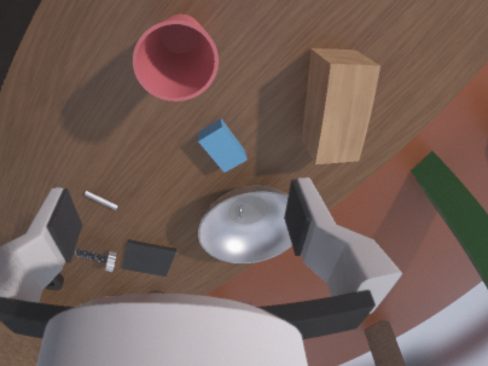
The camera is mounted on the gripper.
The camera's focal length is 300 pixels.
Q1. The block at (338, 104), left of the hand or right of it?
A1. It's right for the block at (338, 104).

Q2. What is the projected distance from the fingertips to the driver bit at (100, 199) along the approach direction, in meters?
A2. Still 0.24 meters.

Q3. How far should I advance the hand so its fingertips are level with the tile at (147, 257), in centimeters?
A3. 24 centimeters in the pointing direction.

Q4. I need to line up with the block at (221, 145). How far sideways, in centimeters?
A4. 4 centimeters to the right, more or less.

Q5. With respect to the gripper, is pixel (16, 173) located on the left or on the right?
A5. Should be left.

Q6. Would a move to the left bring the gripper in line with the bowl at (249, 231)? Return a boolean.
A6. false

